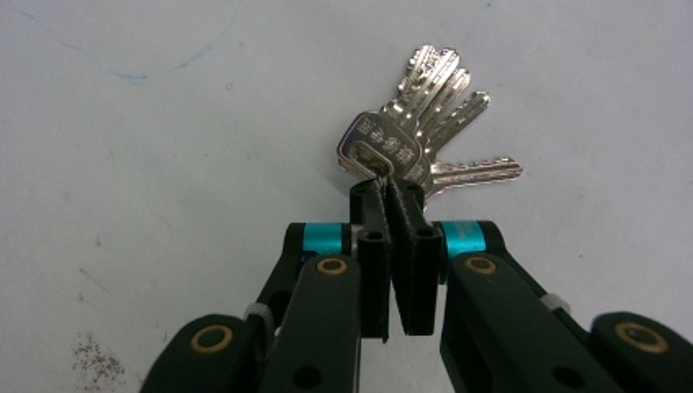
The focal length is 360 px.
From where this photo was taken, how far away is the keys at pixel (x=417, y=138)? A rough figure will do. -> 120 mm
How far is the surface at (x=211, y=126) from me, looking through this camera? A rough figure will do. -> 125 mm
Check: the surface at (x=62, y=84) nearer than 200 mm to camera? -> yes
